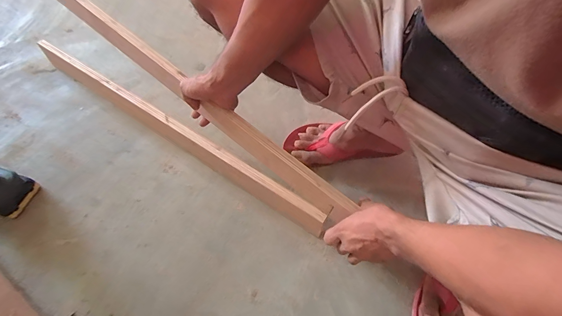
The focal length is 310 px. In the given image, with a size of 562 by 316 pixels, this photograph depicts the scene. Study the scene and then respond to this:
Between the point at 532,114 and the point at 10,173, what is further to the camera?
the point at 10,173

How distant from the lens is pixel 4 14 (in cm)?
96.8

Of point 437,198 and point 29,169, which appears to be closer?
point 437,198

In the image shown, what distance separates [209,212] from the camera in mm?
613

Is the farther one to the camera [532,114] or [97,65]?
[97,65]

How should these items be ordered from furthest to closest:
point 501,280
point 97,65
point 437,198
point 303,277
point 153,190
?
point 97,65, point 153,190, point 303,277, point 437,198, point 501,280

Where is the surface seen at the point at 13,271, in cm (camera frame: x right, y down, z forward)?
(-47.0, 19.9, 54.2)

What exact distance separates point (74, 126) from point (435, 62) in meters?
0.76

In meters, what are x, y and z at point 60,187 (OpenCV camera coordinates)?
(-0.447, 0.061, 0.626)

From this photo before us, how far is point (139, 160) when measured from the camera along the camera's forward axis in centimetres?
67.1

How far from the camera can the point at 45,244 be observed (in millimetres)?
567

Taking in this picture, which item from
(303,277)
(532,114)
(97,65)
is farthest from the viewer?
(97,65)

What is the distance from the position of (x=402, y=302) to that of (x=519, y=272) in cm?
37.8

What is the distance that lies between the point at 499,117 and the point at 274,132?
0.50m

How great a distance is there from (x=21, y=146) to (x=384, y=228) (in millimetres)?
776

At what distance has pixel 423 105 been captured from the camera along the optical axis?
33.5 centimetres

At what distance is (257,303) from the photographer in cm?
52.3

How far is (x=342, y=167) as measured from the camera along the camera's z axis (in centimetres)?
66.2

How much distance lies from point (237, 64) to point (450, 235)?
1.071ft

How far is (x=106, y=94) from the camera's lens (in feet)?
2.48

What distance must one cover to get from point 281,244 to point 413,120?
34.0 cm

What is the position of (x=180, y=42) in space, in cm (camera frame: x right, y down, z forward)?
(-29.7, -34.3, 91.6)

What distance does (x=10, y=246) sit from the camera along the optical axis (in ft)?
1.84
